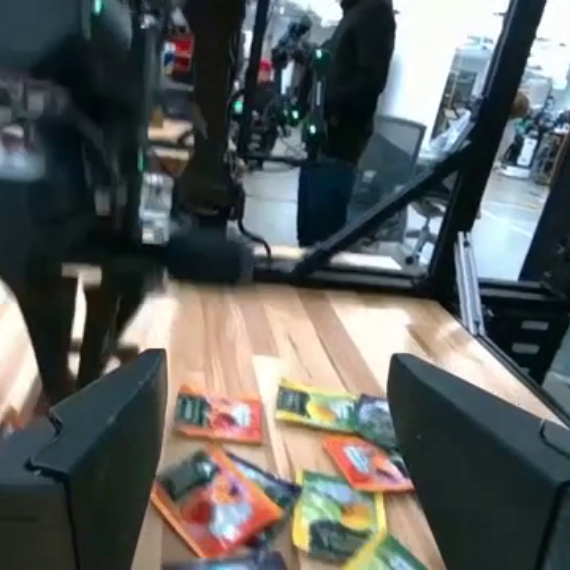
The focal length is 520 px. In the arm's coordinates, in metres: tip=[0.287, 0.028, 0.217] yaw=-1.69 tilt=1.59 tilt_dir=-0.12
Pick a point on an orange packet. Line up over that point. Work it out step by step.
Orange packet: at (371, 469)
Spot straight below the gripper: below the picture
Error right in the picture ≈ 0.114 m
Error up in the picture ≈ 0.243 m
Picture right, in the arm's axes = (cos(yaw), sin(yaw)) = (cos(-1.69), sin(-1.69)) = (-0.119, -0.993)
Picture up, in the arm's axes = (-sin(yaw), cos(yaw)) = (0.993, -0.119)
Move = error right · picture right + error up · picture up = 0.114 · (-0.119, -0.993) + 0.243 · (0.993, -0.119) = (0.228, -0.142) m
Goal = tip + move = (0.287, 0.028) + (0.228, -0.142) = (0.515, -0.114) m
Length of the move = √(0.228² + (-0.142)²) = 0.269 m
Lined up to begin with (within 0.02 m)? 0.269 ≥ 0.02, so no
